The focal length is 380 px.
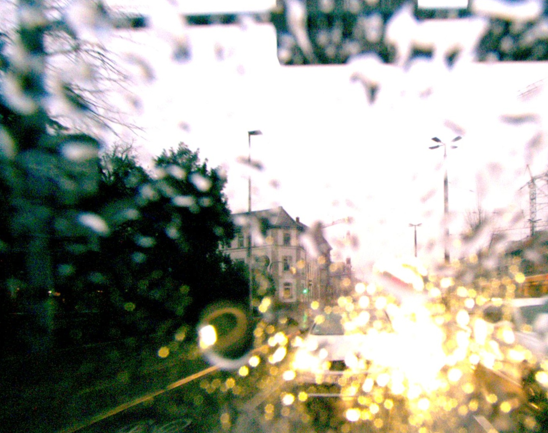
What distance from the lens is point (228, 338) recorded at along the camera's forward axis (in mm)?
12633

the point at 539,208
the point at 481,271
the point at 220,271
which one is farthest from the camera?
the point at 481,271

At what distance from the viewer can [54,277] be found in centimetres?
1525

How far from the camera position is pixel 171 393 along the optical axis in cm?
724

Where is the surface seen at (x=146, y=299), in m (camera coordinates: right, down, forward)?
(-3.45, 2.39, 11.78)

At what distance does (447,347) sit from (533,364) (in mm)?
5508

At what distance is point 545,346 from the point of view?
14.4 feet

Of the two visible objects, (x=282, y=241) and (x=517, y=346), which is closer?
(x=517, y=346)

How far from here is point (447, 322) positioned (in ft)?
65.6

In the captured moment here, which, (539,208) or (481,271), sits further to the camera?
(481,271)

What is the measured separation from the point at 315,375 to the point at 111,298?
25.3 feet

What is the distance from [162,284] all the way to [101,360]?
6.03 meters

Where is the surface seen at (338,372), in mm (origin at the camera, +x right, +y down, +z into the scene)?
(835, 2084, 4916)

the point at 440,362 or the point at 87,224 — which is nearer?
the point at 87,224

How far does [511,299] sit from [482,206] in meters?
17.1

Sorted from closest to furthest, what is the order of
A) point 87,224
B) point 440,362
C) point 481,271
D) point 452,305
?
1. point 87,224
2. point 440,362
3. point 481,271
4. point 452,305

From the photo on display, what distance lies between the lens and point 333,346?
571 centimetres

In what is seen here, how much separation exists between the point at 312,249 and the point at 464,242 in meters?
50.1

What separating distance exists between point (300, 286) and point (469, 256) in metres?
38.5

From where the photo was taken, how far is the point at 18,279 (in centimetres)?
688

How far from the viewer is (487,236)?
18641 mm

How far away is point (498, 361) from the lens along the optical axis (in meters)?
5.04

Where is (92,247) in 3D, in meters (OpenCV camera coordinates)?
(-2.88, 0.60, 7.32)
